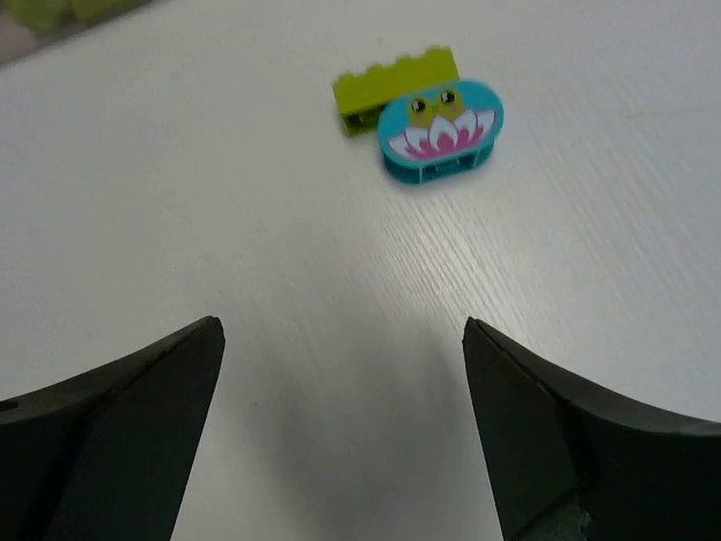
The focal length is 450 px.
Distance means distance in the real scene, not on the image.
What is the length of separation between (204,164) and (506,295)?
19.3cm

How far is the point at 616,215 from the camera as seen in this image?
0.24 m

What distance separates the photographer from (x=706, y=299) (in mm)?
232

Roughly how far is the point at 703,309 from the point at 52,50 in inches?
16.60

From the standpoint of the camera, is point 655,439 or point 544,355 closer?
point 655,439

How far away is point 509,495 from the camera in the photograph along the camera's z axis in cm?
10.5

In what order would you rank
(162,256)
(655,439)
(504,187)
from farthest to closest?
(162,256) > (504,187) > (655,439)

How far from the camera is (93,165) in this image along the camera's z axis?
28.6cm

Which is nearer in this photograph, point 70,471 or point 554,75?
point 70,471

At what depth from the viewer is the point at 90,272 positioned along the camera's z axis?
277 mm

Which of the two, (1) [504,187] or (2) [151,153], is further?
(2) [151,153]

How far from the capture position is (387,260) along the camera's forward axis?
0.26 metres

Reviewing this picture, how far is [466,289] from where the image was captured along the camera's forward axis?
0.814 ft

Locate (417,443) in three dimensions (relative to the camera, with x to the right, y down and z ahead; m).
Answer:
(0.031, 0.093, 0.242)

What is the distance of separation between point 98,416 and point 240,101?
239mm

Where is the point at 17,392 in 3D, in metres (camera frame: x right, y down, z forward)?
(-0.210, 0.075, 0.274)

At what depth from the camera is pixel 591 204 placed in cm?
24.5

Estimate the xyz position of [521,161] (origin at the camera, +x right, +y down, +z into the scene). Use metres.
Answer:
(0.090, -0.061, 0.253)

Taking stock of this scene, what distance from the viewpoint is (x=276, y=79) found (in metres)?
0.28

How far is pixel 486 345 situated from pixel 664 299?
0.17 metres

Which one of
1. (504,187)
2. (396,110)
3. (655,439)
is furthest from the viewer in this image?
(504,187)

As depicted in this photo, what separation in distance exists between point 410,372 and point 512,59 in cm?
18.7

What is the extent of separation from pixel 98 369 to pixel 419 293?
0.18 meters
